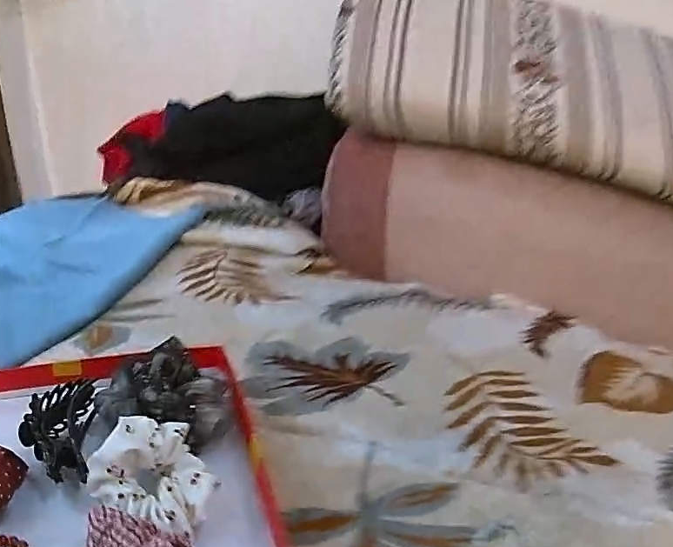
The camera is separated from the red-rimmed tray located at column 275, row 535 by 28 cm.
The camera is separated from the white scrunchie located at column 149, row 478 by 29 cm.
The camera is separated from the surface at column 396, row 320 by 57 cm.
